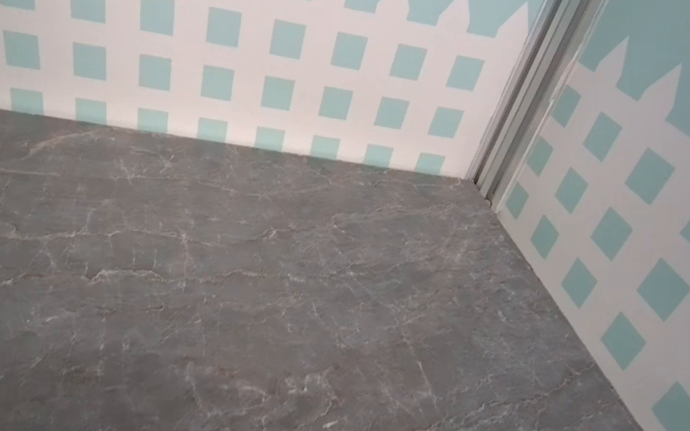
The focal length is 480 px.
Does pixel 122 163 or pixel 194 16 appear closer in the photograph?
pixel 122 163

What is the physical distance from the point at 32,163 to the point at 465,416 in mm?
346

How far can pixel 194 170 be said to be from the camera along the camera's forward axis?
0.400 metres

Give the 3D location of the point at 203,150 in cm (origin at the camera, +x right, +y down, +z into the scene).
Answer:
(-13.1, -5.5, 42.5)

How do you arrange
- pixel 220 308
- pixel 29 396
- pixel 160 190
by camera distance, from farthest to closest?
1. pixel 160 190
2. pixel 220 308
3. pixel 29 396

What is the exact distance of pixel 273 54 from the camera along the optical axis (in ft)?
1.503

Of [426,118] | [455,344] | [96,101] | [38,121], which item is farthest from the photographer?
[426,118]

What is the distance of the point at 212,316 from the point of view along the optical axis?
282 millimetres

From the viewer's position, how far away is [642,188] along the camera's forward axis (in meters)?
0.398

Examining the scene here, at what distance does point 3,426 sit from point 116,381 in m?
0.051

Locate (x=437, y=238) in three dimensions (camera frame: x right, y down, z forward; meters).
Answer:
(0.074, 0.018, 0.422)

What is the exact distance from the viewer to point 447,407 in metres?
0.282

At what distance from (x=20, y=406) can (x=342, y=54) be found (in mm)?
380

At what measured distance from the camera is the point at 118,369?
9.25 inches

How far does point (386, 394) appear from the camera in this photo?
10.92 inches

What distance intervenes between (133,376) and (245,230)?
142 millimetres

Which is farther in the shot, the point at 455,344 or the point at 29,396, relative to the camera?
the point at 455,344

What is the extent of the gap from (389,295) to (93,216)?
0.702 ft

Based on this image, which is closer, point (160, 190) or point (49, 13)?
point (160, 190)

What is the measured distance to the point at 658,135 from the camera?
391 mm

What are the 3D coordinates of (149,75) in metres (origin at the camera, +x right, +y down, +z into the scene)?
(-0.189, -0.126, 0.444)

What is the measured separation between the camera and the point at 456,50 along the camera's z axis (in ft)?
1.611
